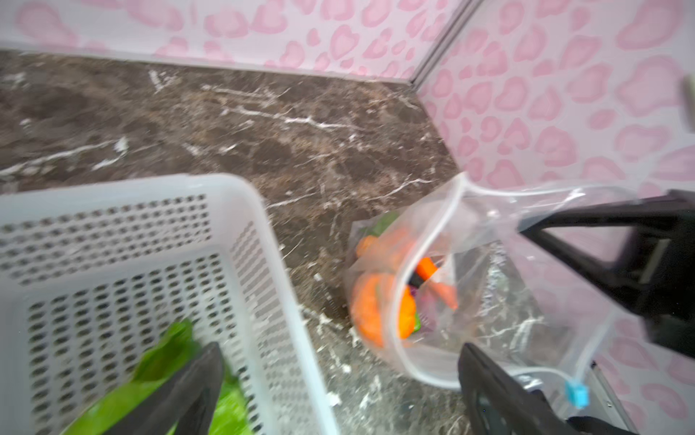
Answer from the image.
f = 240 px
Q: How much is the distance from the spot at pixel x=467, y=145 to the spot at pixel x=397, y=193? (in cm)
A: around 33.1cm
Q: In three-dimensional space, how far apart are the spot at pixel x=397, y=201 and the spot at pixel x=236, y=249? (in cm)
A: around 32.4cm
Q: farther from camera: the spot at pixel x=340, y=183 or the spot at pixel x=333, y=55?
A: the spot at pixel x=333, y=55
Q: What's the distance between the spot at pixel x=319, y=176 and the spot at pixel x=340, y=183? (in cm)
A: around 4.1cm
